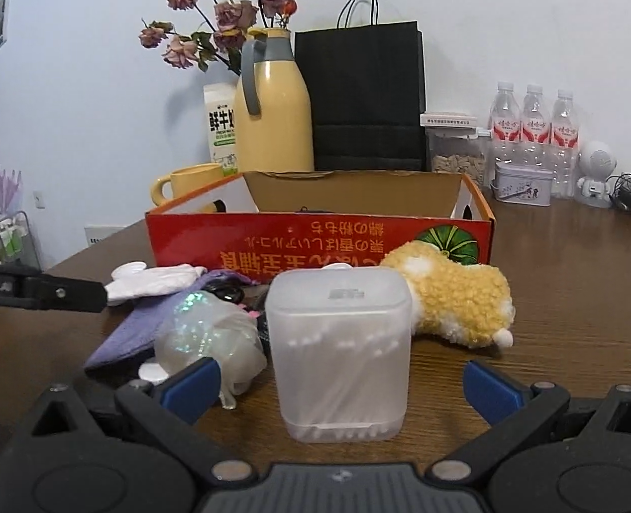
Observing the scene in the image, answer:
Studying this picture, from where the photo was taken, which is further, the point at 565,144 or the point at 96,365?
the point at 565,144

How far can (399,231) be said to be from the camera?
0.288 metres

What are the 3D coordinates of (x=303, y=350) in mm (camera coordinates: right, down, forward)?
(-5, 41, 159)

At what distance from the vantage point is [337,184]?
1.712 feet

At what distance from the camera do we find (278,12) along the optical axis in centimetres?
59.2

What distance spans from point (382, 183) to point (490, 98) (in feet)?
1.260

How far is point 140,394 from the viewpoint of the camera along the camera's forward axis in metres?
0.081

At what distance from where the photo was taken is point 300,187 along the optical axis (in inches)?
21.28

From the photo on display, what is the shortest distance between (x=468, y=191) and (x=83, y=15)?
4.586 ft

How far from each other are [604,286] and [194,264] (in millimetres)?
424

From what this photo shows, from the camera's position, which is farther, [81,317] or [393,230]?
[81,317]

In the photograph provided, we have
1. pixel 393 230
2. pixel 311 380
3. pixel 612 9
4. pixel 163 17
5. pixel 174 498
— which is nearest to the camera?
pixel 174 498

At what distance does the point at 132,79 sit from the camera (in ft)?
3.134

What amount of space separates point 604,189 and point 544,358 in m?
0.597

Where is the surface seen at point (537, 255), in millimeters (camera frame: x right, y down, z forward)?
(257, -3, 380)

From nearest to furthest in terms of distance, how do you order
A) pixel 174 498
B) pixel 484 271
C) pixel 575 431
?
pixel 174 498 < pixel 575 431 < pixel 484 271

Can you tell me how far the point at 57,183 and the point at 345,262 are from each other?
1501 millimetres

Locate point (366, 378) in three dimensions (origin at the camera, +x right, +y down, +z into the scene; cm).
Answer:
(2.3, 5.5, 16.0)

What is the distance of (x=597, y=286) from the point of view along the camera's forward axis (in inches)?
11.84

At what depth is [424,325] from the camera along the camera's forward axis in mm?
241

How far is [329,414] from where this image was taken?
6.75 inches

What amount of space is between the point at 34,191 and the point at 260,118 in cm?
145.2
